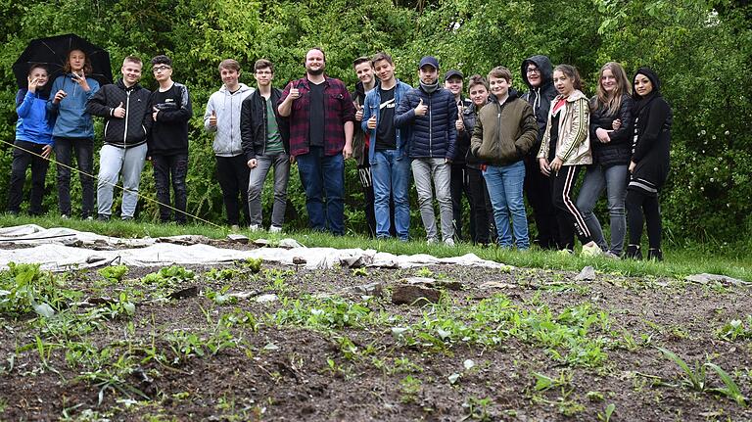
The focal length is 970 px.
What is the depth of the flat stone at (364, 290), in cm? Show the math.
Opposite edges: (344, 289), (383, 289)
Real span ≈ 20.4 cm
Span in pixels = 383 − 344 = 39 px
Depth = focal length × real span ÷ span in pixels = 970 × 20.4 ÷ 39 = 507.4 cm
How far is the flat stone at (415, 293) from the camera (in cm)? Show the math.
Opposite edges: (390, 294), (441, 294)
Real span ≈ 26.0 cm
Span in pixels = 441 − 390 = 51 px
Depth = focal length × real span ÷ span in pixels = 970 × 26.0 ÷ 51 = 494.5 cm
